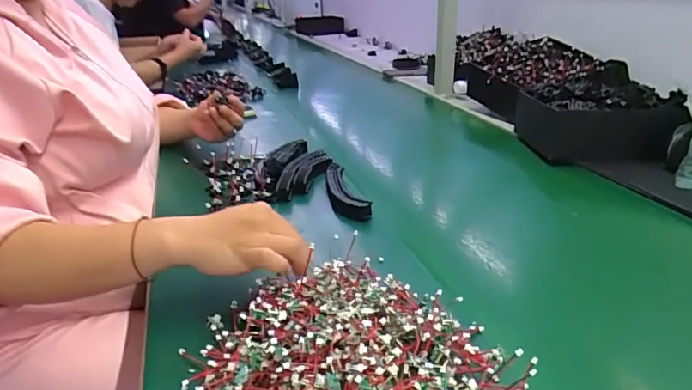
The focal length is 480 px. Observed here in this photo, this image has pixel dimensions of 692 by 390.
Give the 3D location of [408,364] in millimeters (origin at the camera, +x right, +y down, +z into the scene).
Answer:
(46, 124, 352)

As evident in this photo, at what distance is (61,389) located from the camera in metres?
0.615

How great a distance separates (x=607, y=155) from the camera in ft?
2.948

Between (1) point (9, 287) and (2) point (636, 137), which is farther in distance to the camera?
(2) point (636, 137)

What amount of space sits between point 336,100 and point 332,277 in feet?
6.116

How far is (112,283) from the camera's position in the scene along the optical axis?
0.490 meters

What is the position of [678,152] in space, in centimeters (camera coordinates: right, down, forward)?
(54.0, -6.9, 77.8)

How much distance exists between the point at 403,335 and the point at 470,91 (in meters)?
0.911

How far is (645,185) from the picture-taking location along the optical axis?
829 millimetres

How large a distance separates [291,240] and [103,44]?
602mm

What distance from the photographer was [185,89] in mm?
1360

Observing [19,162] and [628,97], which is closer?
[19,162]

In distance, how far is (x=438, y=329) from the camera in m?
0.395

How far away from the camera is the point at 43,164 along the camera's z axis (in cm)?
60.5

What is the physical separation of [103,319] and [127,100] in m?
0.323

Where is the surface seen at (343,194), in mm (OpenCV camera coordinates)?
(-3, -1, 685)

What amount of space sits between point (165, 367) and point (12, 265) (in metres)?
0.188

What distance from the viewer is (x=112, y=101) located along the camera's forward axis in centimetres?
68.8

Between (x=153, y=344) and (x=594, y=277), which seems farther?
(x=594, y=277)

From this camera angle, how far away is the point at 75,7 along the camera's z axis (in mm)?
834

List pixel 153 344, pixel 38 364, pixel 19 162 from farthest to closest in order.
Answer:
1. pixel 38 364
2. pixel 19 162
3. pixel 153 344

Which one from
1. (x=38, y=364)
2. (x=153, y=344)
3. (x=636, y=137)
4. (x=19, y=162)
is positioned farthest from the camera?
(x=636, y=137)

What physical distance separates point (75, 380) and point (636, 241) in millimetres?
802
